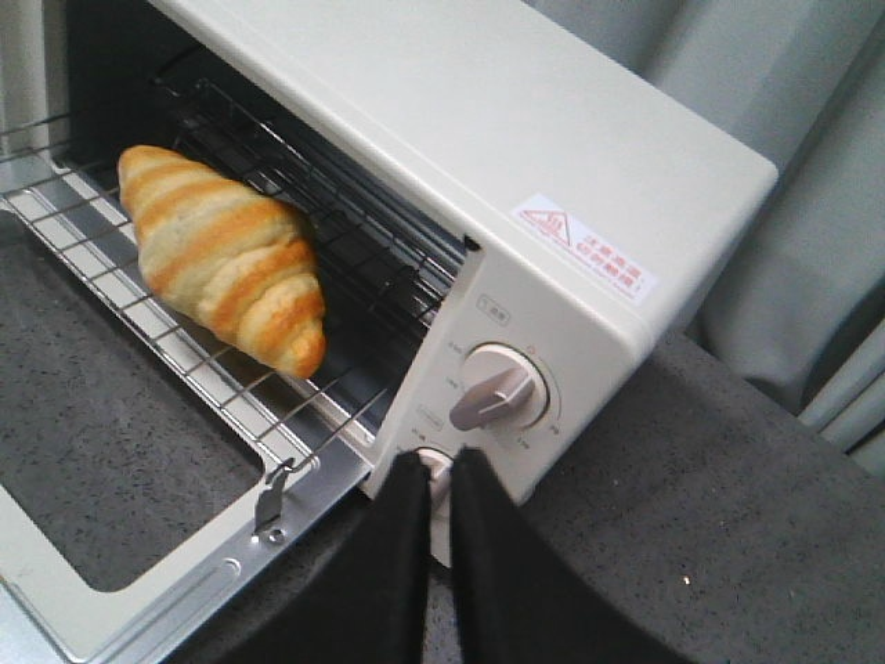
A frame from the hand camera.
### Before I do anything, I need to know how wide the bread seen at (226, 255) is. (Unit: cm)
6.6

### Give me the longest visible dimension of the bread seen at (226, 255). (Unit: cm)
10.4

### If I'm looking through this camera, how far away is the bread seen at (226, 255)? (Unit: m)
0.304

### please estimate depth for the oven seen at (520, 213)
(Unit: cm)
24.7

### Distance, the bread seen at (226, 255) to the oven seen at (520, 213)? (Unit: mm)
139

